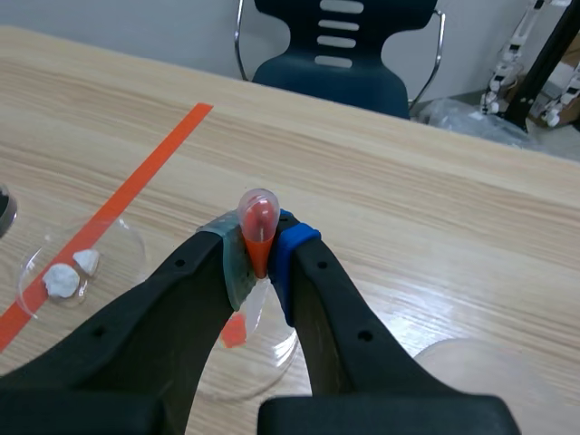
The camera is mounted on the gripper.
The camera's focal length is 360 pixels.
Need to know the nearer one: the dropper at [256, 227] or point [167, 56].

dropper at [256, 227]

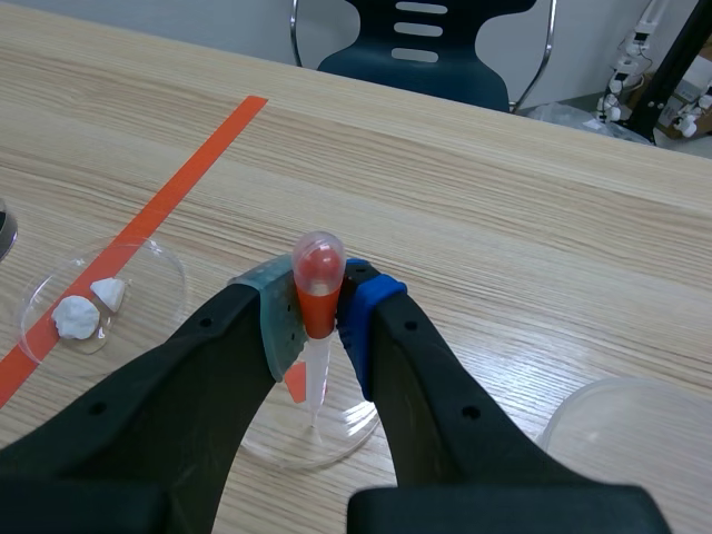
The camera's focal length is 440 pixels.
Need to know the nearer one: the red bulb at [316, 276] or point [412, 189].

red bulb at [316, 276]

